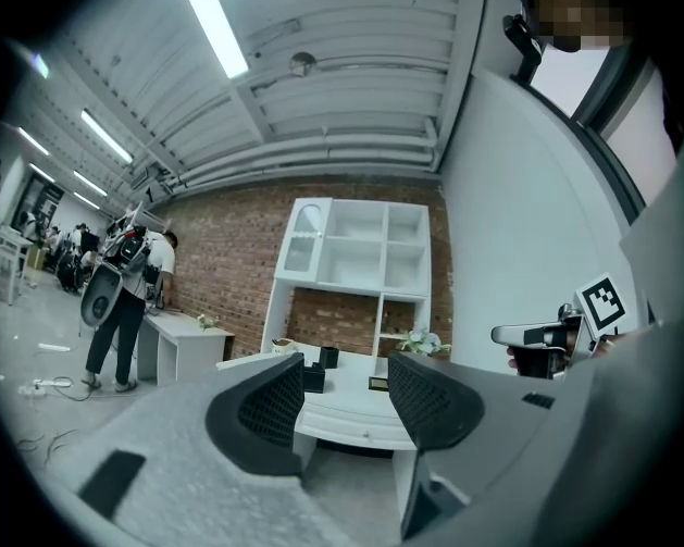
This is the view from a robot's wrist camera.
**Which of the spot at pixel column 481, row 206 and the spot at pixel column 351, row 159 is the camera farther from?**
The spot at pixel column 351, row 159.

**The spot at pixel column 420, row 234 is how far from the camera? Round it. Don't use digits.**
One hundred ten centimetres.

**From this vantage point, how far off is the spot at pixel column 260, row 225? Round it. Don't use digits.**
One hundred fifty-five centimetres.

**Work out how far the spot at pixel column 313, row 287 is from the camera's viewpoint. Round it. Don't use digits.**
One hundred sixteen centimetres.

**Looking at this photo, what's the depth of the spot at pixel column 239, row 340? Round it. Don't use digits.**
One hundred twenty-five centimetres.

